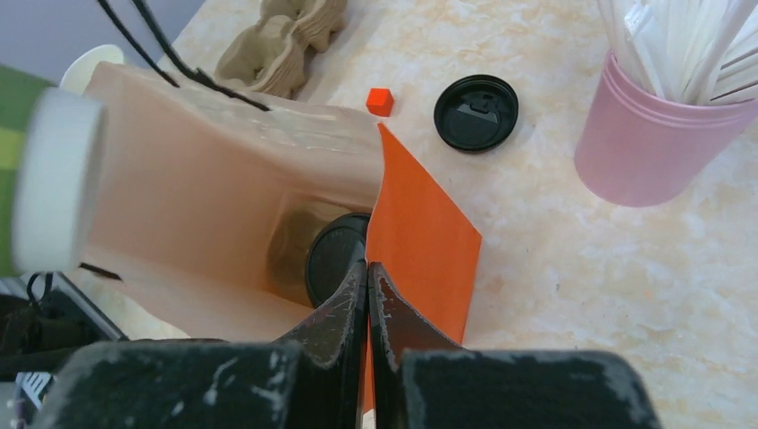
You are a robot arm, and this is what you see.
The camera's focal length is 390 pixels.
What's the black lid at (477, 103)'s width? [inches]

3.6 inches

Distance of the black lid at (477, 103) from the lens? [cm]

44.6 centimeters

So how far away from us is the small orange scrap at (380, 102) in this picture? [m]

0.475 meters

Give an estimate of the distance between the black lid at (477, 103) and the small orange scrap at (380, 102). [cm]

11.7 centimeters

